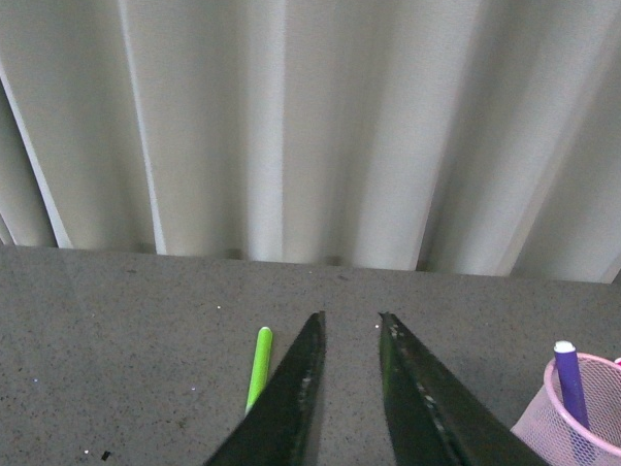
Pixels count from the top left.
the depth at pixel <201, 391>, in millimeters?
approx. 393 mm
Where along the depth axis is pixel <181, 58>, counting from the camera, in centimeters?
approx. 43.2 cm
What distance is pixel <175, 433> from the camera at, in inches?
approx. 13.9 in
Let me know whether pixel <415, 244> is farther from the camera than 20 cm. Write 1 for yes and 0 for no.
1
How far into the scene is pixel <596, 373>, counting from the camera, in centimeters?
approx. 34.0 cm
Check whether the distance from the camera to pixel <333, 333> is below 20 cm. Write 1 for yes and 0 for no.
0
